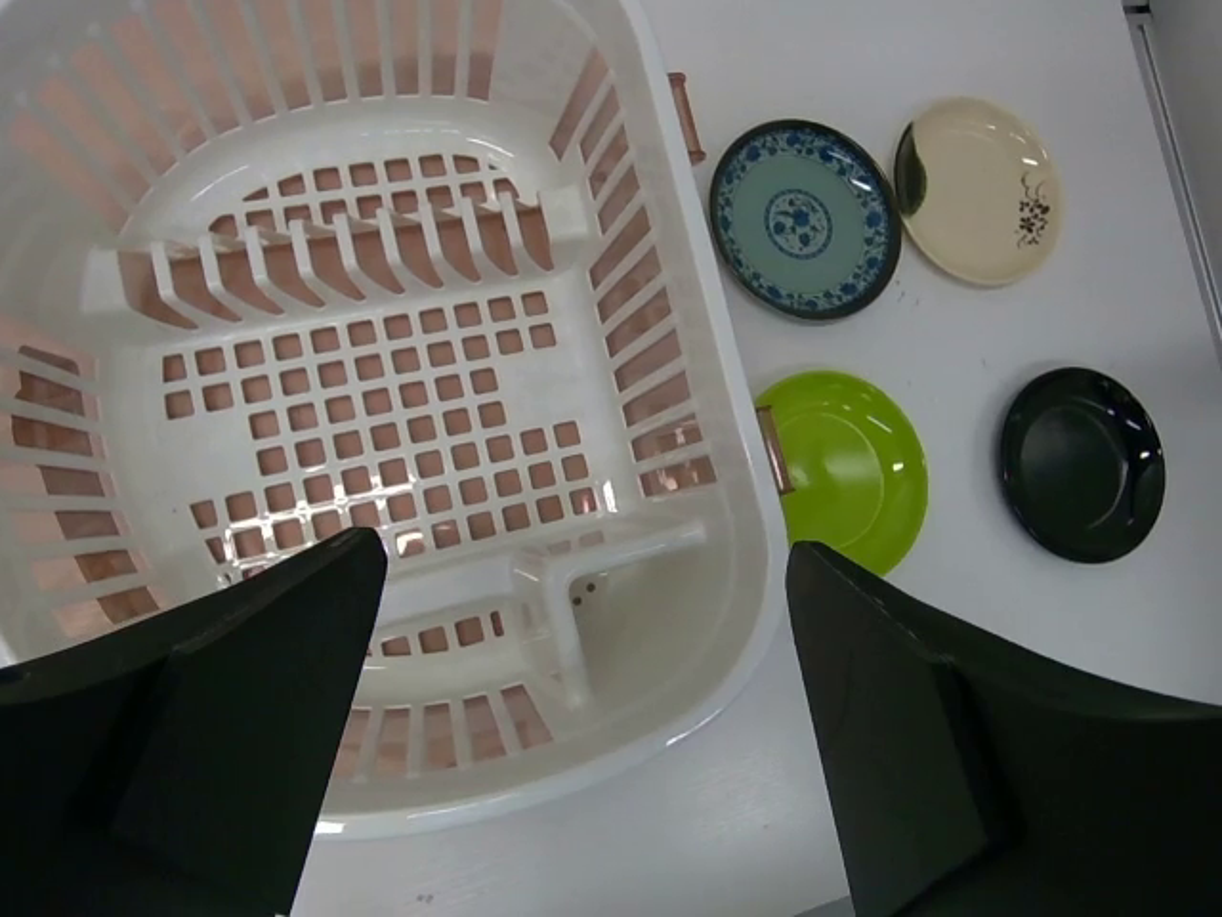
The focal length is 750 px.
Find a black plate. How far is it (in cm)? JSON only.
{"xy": [1083, 465], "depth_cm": 57.2}
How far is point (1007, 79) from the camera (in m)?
0.610
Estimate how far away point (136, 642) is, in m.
0.088
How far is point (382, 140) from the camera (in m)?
0.472
